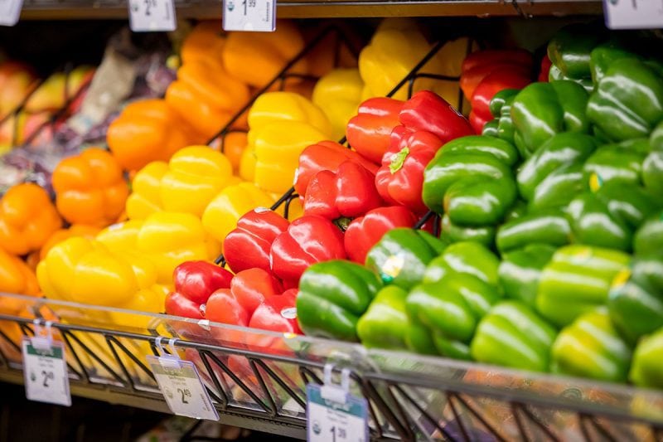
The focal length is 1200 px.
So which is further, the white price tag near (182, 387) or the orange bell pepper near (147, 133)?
The orange bell pepper.
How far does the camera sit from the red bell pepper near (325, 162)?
Around 1.22 m.
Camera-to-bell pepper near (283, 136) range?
Around 1.33 m.
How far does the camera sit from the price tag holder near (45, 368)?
Around 1.25 m.
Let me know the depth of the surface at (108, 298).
Around 1.29 m.
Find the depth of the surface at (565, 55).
Around 1.09 m.
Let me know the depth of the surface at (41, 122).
Around 1.66 m.
